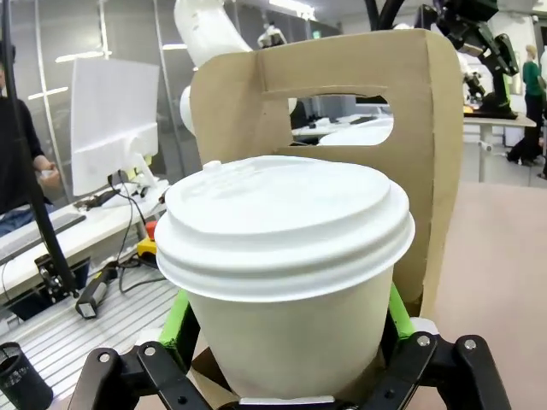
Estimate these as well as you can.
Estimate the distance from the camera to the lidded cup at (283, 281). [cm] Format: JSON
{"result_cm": 7.1}
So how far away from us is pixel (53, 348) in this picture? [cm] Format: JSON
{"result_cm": 47.0}
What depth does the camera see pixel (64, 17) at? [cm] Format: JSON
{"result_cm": 205.6}
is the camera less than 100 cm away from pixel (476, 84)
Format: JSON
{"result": false}
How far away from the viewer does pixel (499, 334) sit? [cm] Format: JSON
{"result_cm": 20.5}
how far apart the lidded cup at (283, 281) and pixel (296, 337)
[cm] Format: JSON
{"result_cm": 2.0}
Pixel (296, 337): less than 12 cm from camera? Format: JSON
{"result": true}
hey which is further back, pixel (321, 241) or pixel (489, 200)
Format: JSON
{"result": "pixel (489, 200)"}
